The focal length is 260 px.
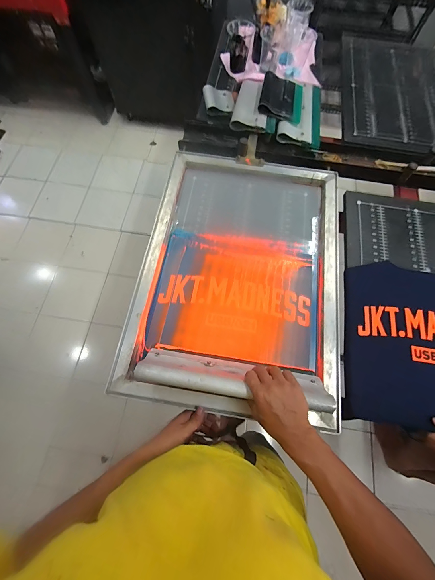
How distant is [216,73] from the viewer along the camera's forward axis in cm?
90.3

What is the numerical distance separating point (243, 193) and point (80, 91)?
5.545 feet

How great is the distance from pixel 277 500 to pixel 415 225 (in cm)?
73.4

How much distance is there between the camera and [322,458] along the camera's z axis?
0.371 metres

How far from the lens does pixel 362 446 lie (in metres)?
1.191

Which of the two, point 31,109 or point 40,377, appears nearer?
point 40,377

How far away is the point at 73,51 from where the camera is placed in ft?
4.835

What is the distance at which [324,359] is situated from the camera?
0.545 m

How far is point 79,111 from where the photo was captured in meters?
1.788

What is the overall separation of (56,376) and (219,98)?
139.1cm

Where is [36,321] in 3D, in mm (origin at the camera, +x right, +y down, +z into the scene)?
(-957, 166, 1374)

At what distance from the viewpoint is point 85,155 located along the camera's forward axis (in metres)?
1.769

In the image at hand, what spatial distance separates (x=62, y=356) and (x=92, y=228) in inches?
29.74

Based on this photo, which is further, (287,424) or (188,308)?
(188,308)

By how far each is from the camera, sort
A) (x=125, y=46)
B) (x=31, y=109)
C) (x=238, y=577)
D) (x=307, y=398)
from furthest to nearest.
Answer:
(x=31, y=109) > (x=125, y=46) > (x=307, y=398) > (x=238, y=577)

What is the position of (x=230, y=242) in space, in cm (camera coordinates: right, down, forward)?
(3.5, -12.3, 67.3)

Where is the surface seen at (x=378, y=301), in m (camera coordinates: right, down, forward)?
(0.385, 0.027, 0.621)

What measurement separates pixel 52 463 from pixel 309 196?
1.437 meters

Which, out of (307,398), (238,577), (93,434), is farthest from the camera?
(93,434)

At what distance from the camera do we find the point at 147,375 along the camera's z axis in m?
0.444

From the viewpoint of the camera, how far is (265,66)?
880 mm

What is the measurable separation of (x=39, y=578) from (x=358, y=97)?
4.185 feet

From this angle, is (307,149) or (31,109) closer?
(307,149)
